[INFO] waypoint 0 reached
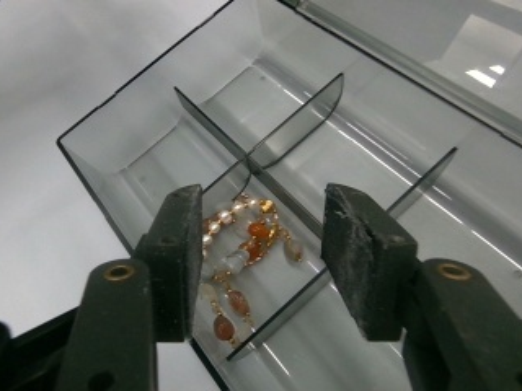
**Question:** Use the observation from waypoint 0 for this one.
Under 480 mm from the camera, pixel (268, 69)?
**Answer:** Yes

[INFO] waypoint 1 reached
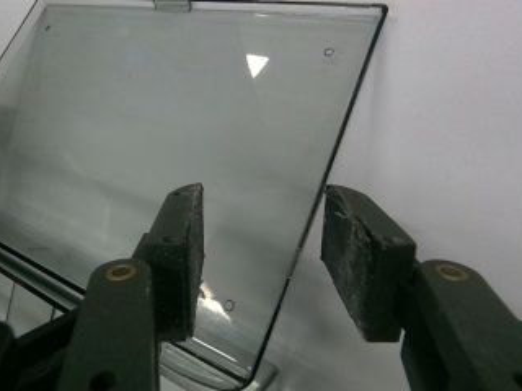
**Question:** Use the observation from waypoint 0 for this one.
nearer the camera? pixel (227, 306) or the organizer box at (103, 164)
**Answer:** Pixel (227, 306) is the nearer one.

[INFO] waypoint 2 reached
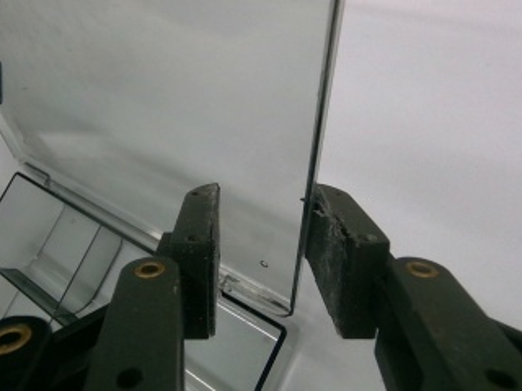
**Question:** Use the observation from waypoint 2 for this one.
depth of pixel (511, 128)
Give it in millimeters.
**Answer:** The depth is 175 mm.

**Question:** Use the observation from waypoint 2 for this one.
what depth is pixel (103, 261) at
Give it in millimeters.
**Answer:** About 205 mm from the camera.

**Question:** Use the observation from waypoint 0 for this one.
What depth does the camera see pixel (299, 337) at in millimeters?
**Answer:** 147 mm from the camera.

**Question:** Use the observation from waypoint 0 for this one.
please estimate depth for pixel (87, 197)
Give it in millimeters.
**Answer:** It's 195 mm away.

